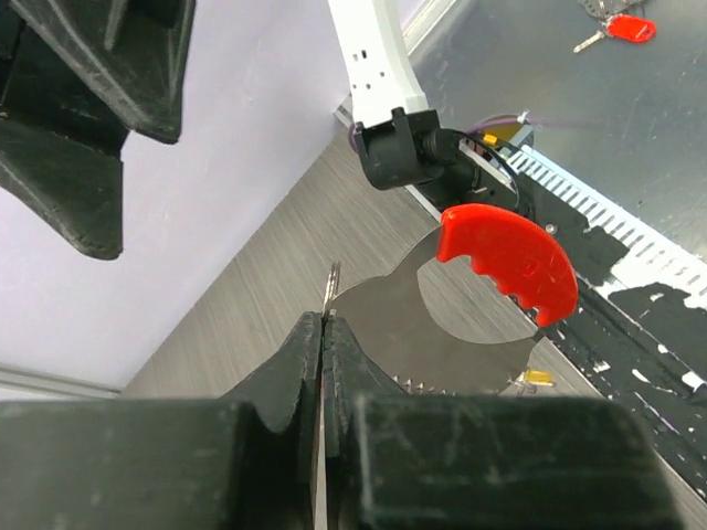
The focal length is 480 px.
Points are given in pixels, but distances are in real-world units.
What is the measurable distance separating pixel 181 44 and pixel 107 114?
60mm

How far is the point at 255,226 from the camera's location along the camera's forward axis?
0.834m

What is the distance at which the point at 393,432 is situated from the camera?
1.32 inches

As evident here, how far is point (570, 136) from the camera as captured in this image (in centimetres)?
50.9

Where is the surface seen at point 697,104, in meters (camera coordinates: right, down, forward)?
(0.307, -0.144, 0.440)

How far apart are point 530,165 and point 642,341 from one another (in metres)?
0.218

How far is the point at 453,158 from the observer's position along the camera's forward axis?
1.592 ft

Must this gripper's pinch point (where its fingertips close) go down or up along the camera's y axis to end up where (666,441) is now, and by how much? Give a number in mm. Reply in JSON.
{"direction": "down", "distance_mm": 114}

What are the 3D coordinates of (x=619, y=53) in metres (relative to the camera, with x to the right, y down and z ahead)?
(0.275, -0.219, 0.507)

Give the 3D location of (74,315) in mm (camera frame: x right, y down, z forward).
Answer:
(-493, 89, 814)

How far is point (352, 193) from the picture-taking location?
0.698m

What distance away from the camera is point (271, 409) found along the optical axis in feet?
0.255

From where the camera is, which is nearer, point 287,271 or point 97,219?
point 97,219

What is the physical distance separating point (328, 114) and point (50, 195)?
658 mm

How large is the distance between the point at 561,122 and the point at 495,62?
0.144m

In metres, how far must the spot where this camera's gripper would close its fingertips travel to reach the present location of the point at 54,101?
0.154

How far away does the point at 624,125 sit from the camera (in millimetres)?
475

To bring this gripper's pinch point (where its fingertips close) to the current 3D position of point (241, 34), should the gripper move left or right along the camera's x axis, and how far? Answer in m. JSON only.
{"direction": "left", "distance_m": 0.145}

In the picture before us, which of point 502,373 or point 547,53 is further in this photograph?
point 547,53

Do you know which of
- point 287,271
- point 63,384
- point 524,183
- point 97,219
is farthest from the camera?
point 63,384

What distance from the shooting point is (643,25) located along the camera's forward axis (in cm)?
49.4

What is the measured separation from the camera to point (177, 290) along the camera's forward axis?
2.870 feet

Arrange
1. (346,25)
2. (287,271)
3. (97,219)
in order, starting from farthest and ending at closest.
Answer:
(287,271)
(346,25)
(97,219)

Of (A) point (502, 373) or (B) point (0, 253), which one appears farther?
(B) point (0, 253)

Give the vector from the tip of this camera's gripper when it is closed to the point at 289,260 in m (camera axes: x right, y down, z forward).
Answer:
(-0.089, -0.026, 0.587)

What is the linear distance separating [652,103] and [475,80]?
0.220 metres

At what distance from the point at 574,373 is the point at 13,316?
2.739 ft
